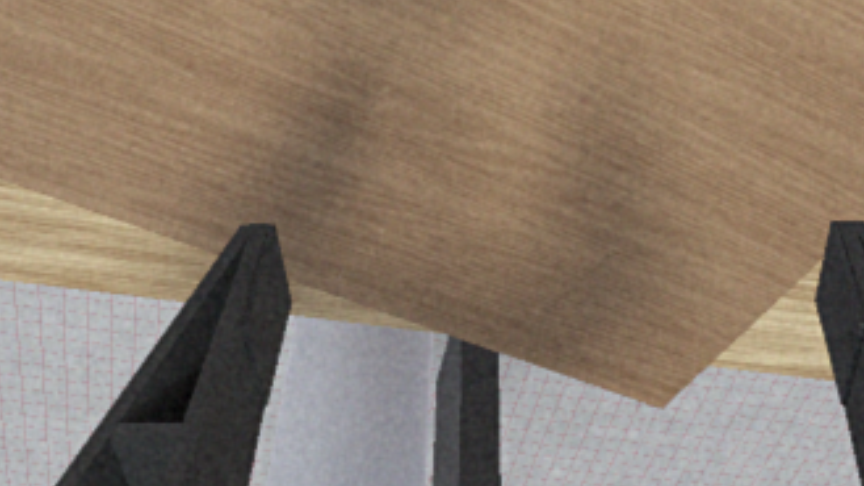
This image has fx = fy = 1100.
- how far ahead along the gripper direction is pixel (x=455, y=45)
- 216 mm
- Pixel (x=455, y=45), left of the hand or right of it?
- left
